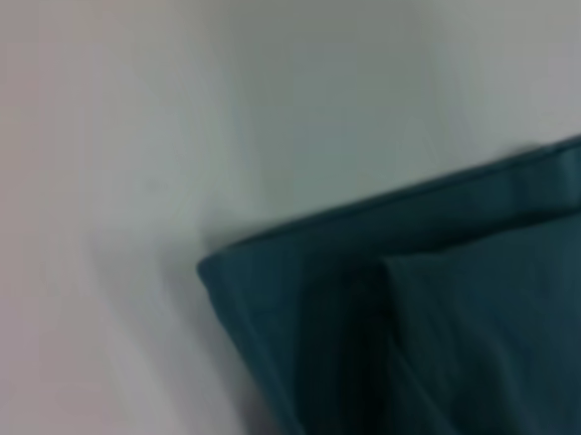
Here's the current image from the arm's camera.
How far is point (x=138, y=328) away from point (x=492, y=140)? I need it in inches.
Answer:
6.6
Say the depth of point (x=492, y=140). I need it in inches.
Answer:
10.2
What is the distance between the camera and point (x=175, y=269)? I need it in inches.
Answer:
7.4
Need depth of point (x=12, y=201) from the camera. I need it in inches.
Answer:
6.8
